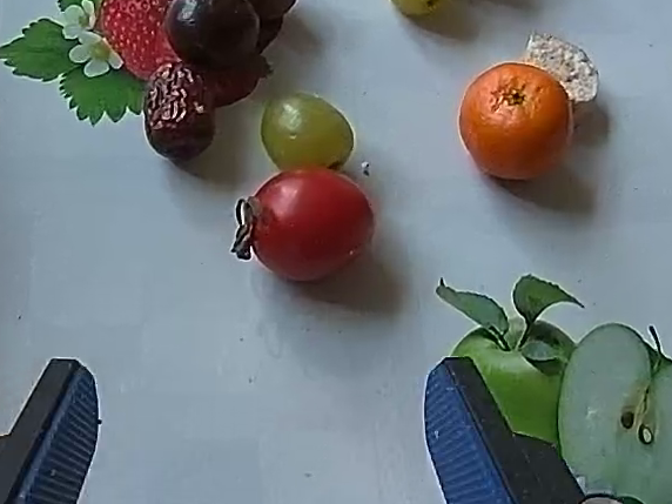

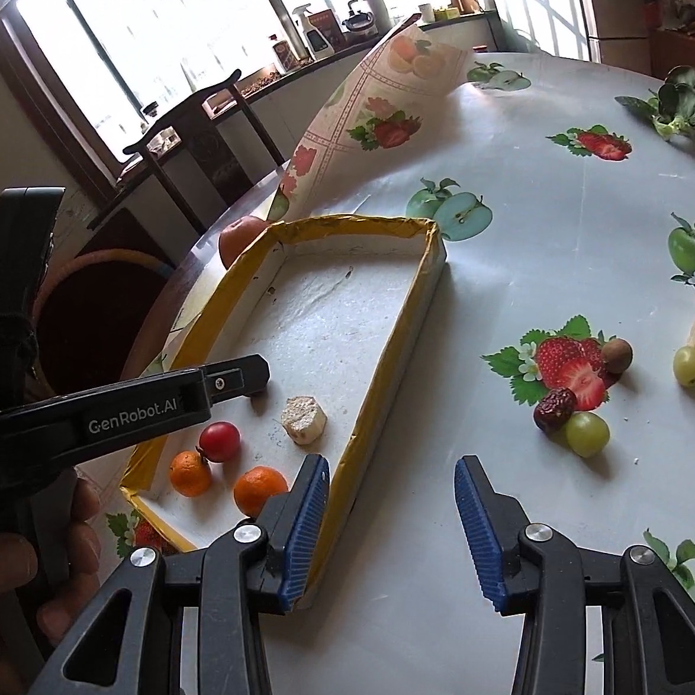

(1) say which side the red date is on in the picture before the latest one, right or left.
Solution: left
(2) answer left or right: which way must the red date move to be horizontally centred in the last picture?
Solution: left
